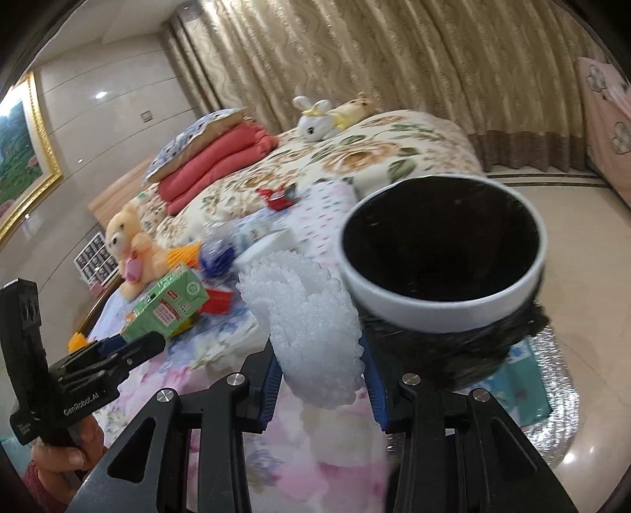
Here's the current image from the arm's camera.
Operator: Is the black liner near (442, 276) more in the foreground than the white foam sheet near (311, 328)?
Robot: No.
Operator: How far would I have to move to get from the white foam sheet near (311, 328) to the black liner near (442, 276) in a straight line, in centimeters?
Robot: 24.8 centimeters.
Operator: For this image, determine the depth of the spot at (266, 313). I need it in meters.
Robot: 0.108 meters.
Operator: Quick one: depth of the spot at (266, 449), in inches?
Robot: 5.3 inches.
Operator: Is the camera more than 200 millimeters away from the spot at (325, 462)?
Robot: No.
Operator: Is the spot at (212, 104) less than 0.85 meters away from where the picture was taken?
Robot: No.
